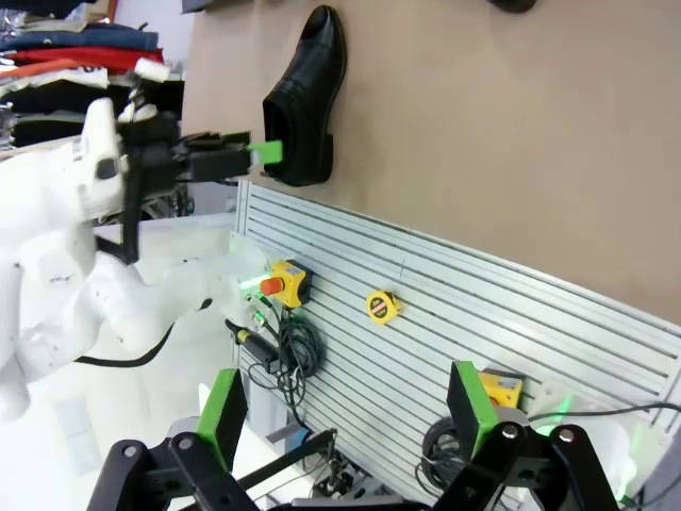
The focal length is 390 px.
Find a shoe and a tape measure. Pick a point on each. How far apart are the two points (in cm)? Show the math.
Shoe: pixel (296, 109), depth ≈ 47.1 cm
Tape measure: pixel (381, 303), depth ≈ 69.8 cm
Offset across the image ≈ 30.3 cm
Depth offset = 69.8 - 47.1 = 22.7 cm
Straight-line distance = √(offset across the image² + depth offset²) = √(30.3² + 22.7²) = 37.9 cm
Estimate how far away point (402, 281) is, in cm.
67.5
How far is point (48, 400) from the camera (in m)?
1.466
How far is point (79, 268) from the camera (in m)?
0.355
